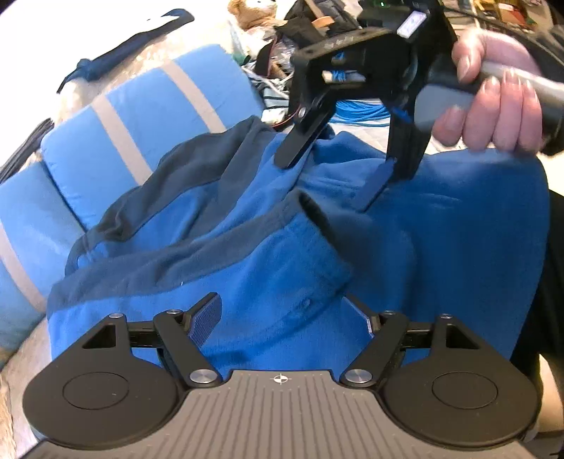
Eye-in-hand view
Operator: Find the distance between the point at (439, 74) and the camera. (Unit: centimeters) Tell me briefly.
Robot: Along the camera's viewing axis, the point at (439, 74) is 13.3 centimeters out.
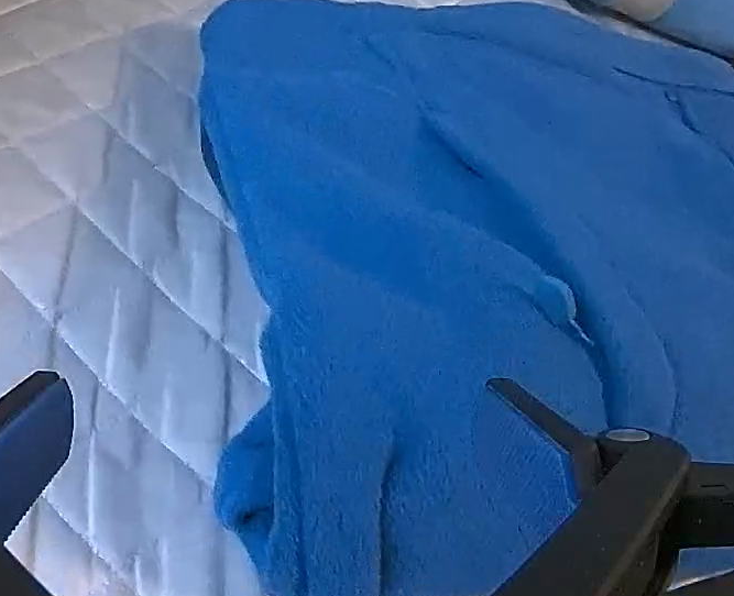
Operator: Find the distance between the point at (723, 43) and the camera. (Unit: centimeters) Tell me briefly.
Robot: Along the camera's viewing axis, the point at (723, 43) is 59.9 centimeters out.
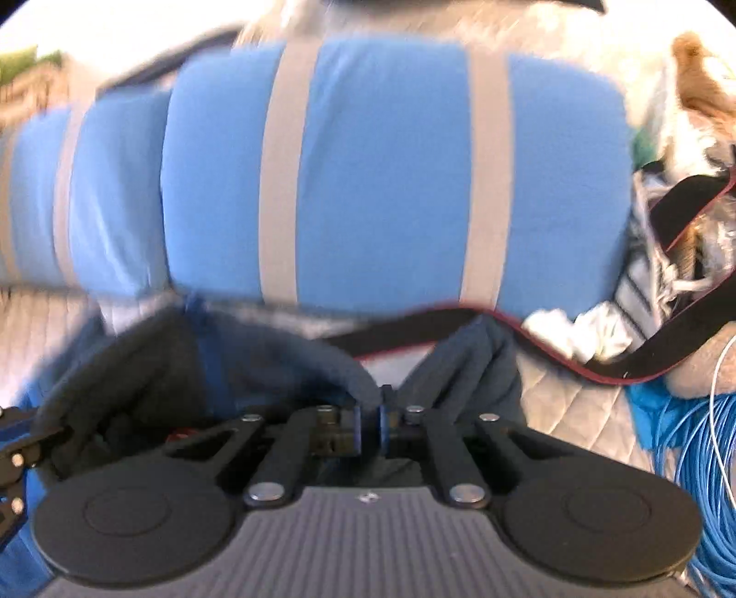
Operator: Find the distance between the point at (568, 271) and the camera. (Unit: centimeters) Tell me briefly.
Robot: Along the camera's viewing axis, the point at (568, 271) is 32.8 centimeters out.
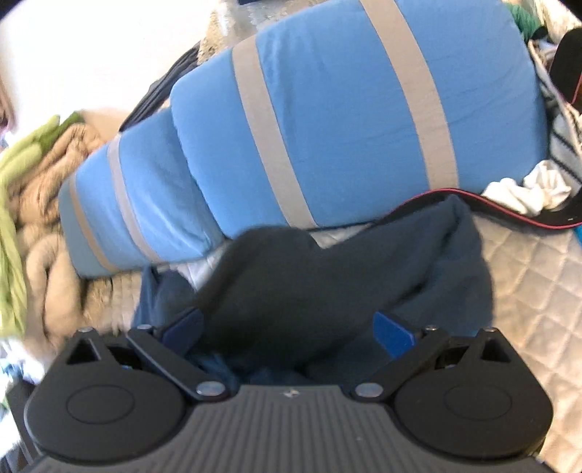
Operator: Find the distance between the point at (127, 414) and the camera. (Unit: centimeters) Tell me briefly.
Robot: Along the camera's viewing axis, the point at (127, 414) is 4.2 centimeters out.
